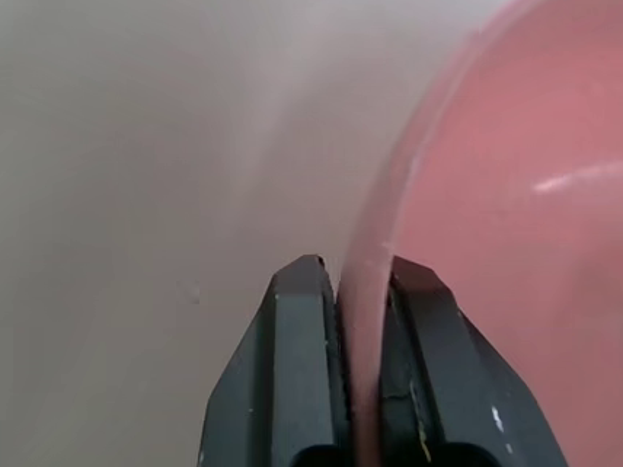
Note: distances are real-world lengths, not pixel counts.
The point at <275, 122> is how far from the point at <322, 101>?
Roughly 0.5 inches.

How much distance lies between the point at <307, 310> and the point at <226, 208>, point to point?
Roughly 2.4 inches.

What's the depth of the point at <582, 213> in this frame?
Roughly 4.9 inches.

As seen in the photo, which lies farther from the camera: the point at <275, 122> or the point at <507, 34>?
The point at <275, 122>.

